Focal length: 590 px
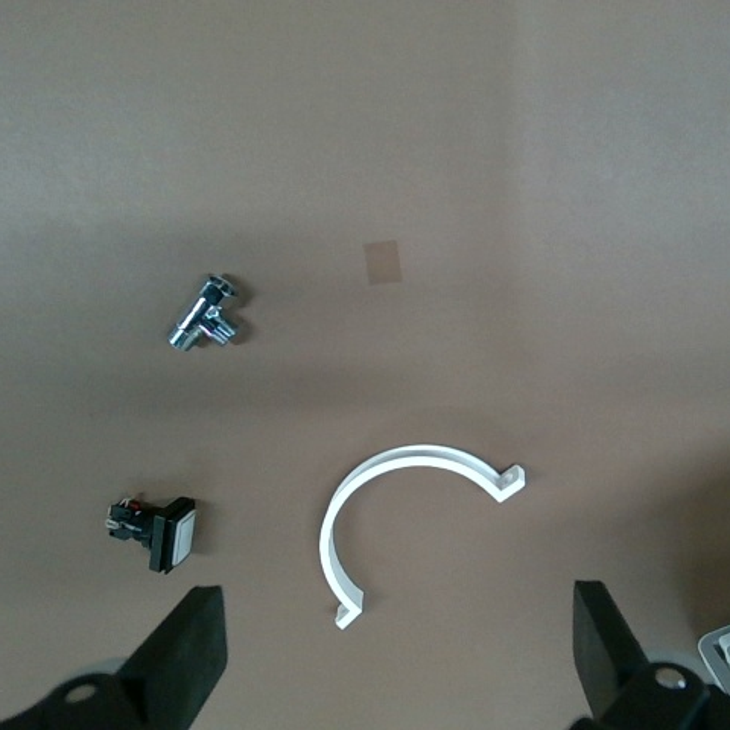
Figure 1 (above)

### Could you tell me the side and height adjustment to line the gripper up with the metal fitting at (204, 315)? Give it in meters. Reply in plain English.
Aiming the tool tip at the metal fitting at (204, 315) without moving forward requires 0.156 m left and 0.079 m up.

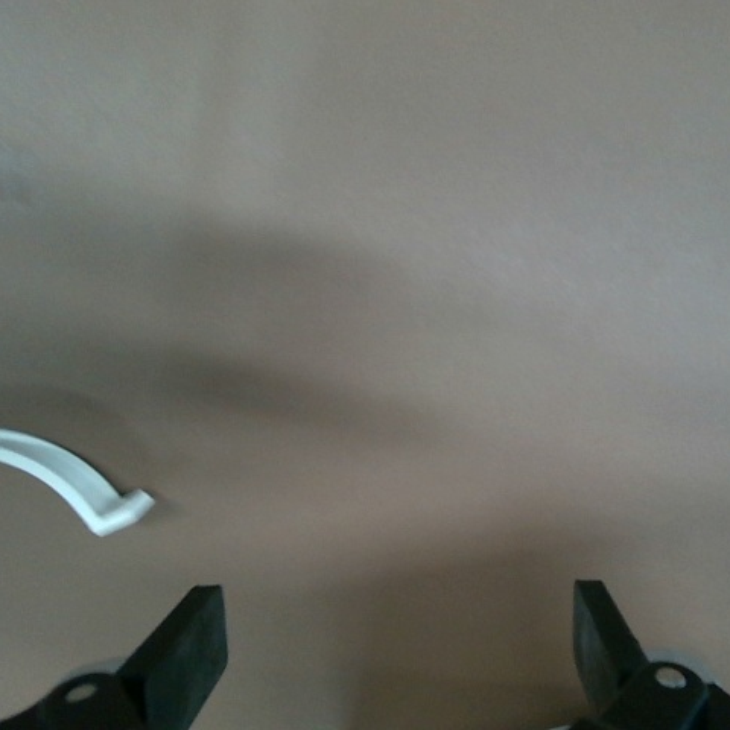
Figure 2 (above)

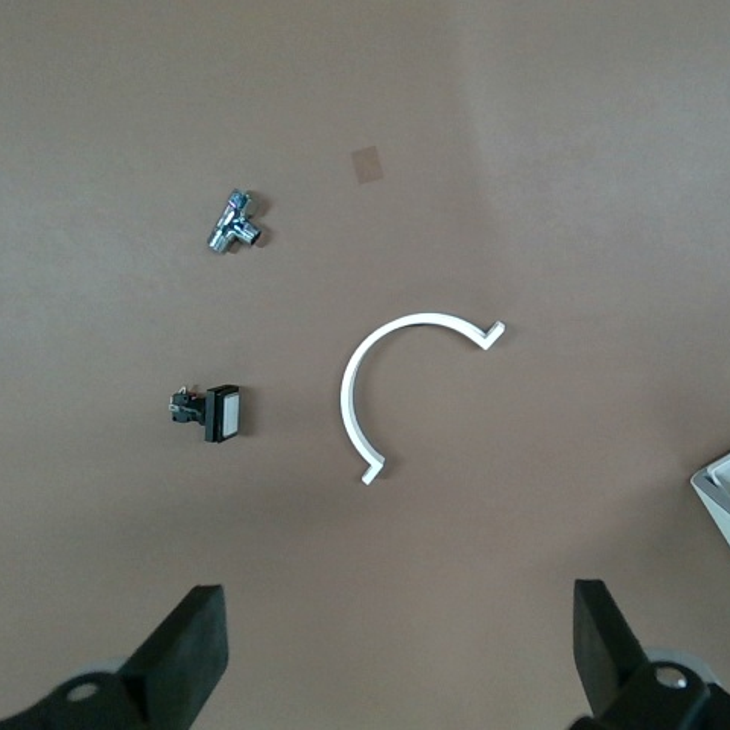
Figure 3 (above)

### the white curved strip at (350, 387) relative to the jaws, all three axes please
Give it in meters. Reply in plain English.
The move that takes the tool tip to the white curved strip at (350, 387), in its own frame, is 0.074 m left, 0.013 m up and 0.394 m forward.

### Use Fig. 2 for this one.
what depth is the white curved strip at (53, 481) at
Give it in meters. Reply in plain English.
The camera is separated from the white curved strip at (53, 481) by 0.325 m.

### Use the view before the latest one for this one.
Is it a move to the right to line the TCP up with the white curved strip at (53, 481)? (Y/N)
N.

